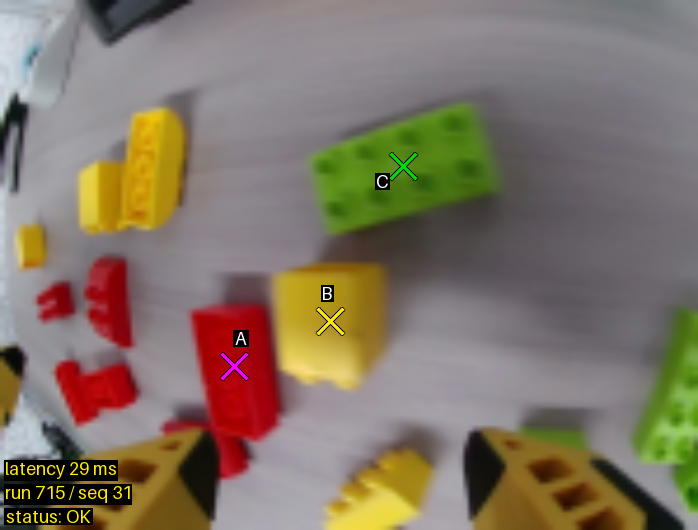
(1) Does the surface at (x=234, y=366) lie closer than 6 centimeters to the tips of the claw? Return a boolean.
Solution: False
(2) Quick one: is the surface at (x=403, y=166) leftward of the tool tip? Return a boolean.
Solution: False
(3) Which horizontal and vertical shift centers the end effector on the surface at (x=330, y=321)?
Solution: Left 0.8 centimeters, then up 1.4 centimeters
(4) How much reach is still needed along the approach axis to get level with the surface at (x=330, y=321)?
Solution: 4.2 centimeters
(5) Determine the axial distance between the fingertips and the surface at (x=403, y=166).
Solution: 6.3 centimeters
